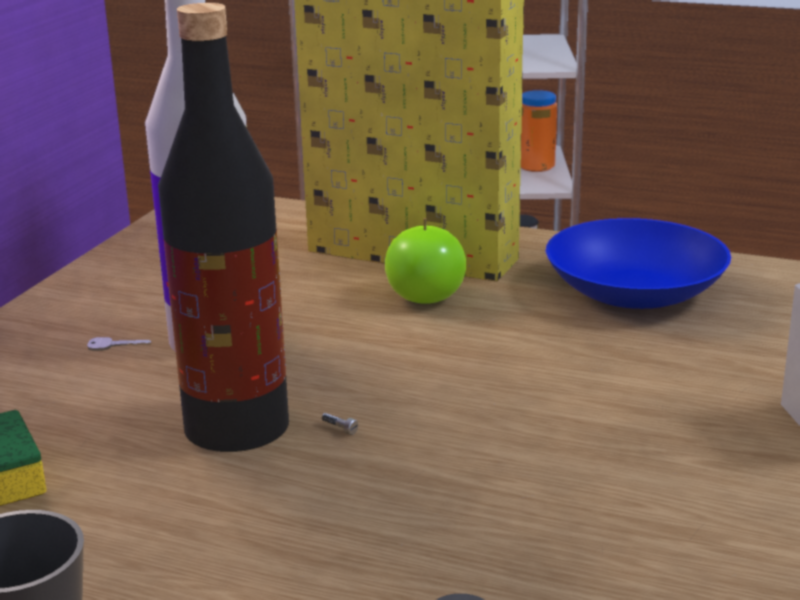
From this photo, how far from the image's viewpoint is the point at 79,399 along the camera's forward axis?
3.189ft

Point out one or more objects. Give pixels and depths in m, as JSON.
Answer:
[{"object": "bowl", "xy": [637, 261], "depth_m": 1.169}, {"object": "key", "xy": [109, 343], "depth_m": 1.051}]

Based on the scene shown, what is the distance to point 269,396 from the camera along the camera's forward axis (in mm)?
895

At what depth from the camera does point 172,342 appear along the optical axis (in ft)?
3.416

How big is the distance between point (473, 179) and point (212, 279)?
0.348 m

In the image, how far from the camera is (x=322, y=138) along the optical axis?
117.0 centimetres

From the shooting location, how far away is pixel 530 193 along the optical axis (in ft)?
8.298

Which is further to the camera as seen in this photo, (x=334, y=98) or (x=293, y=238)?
(x=293, y=238)

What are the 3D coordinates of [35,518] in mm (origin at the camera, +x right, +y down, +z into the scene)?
(-197, 118, 697)

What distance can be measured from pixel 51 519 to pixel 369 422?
291mm

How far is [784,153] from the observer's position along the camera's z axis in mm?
3504

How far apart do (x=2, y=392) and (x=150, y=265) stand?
253mm

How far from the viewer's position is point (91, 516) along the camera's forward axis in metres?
0.830

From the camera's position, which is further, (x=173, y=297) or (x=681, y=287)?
(x=681, y=287)

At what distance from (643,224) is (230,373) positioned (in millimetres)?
472

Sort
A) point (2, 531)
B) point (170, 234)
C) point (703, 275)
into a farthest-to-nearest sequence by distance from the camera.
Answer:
point (703, 275)
point (170, 234)
point (2, 531)

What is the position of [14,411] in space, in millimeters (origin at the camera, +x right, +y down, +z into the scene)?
(-268, 77, 894)

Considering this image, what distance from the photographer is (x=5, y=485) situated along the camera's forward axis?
2.748 feet
